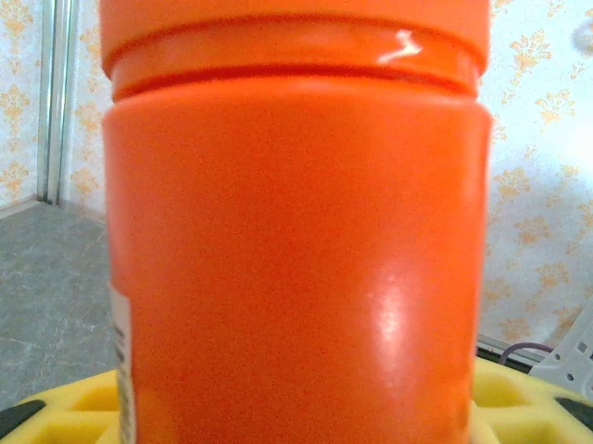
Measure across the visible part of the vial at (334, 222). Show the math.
Physical size ~ 5.8 cm
Opposite edges: (107, 222), (485, 222)
Apparent size = 485 - 107 = 378 px
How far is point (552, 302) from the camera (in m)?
0.632
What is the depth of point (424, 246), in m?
0.048
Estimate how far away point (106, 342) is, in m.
0.413
